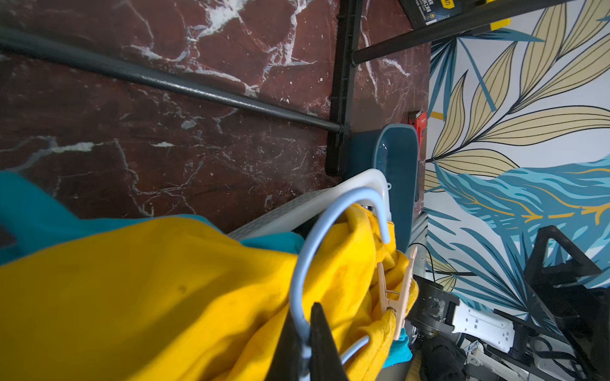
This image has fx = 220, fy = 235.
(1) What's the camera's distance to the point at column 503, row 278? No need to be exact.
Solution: I'd say 605 mm.
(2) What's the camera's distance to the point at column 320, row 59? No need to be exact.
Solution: I'd say 297 mm.
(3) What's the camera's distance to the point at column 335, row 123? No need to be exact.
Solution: I'd say 309 mm.
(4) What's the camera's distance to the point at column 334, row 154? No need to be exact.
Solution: I'd say 323 mm.
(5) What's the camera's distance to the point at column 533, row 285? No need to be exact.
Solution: I'd say 286 mm.
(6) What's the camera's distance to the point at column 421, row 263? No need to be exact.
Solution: I'd say 717 mm.
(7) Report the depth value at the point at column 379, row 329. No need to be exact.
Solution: Close to 164 mm.
